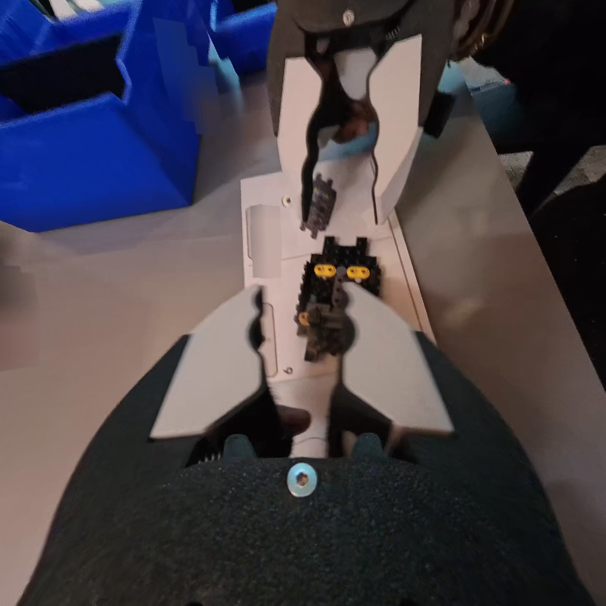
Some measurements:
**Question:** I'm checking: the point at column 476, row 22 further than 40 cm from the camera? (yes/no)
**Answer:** No

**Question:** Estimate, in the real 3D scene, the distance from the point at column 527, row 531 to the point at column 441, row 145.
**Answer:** Roughly 26.3 cm.

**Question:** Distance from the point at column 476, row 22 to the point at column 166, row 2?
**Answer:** Around 24.8 cm, point to point.

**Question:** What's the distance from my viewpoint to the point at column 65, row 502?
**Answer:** Looks like 5.1 cm.

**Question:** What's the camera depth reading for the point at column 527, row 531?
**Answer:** The point at column 527, row 531 sits about 4.6 cm away.

